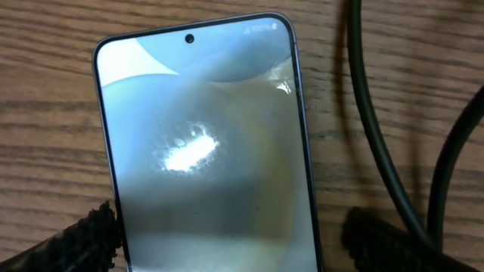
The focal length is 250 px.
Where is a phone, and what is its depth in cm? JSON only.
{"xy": [200, 97], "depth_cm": 9.1}
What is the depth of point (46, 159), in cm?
11.4
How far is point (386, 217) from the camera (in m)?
0.10
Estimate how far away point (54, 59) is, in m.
0.11
